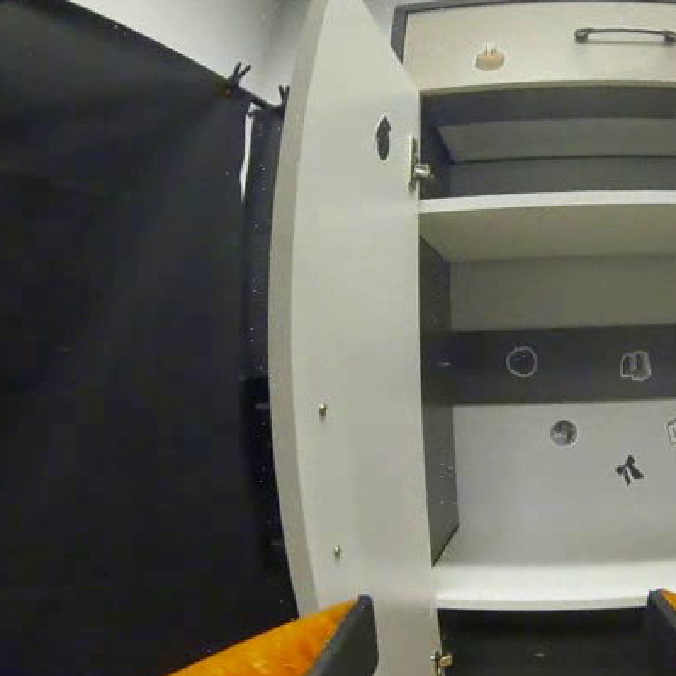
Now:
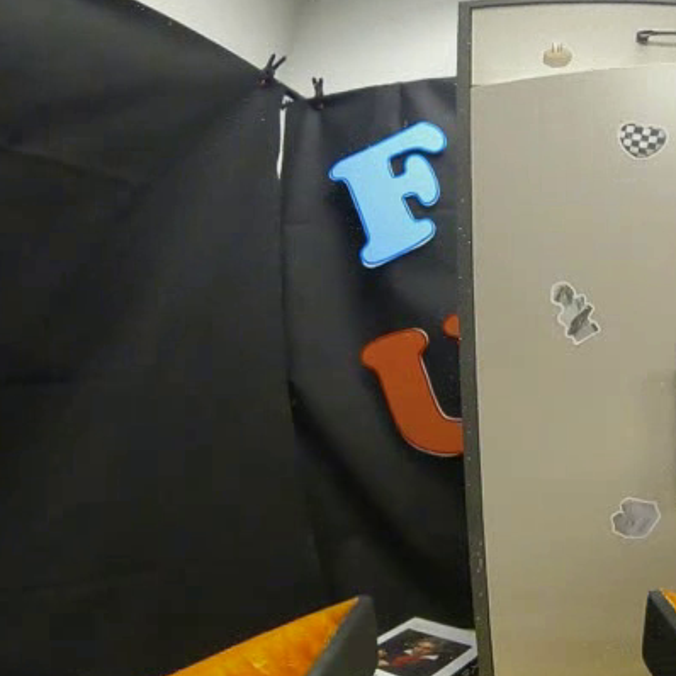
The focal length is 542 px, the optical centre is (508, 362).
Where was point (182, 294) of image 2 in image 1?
[142, 303]
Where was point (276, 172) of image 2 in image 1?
[239, 181]
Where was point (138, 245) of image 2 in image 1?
[98, 255]
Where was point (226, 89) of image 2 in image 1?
[191, 98]
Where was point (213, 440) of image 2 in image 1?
[172, 448]
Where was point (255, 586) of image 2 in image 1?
[217, 592]
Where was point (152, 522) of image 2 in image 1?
[111, 527]
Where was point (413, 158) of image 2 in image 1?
hidden
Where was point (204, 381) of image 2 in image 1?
[164, 389]
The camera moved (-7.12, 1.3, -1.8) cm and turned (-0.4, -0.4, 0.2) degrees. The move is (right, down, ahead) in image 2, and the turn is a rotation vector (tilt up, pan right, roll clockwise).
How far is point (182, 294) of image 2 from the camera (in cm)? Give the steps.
Match in image 1: (142, 303)
Lens distortion: too large to triangulate
Estimated depth ≈ 80.6 cm
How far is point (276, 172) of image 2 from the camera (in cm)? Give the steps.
Match in image 1: (239, 181)
Lens distortion: too large to triangulate
Estimated depth ≈ 104.8 cm
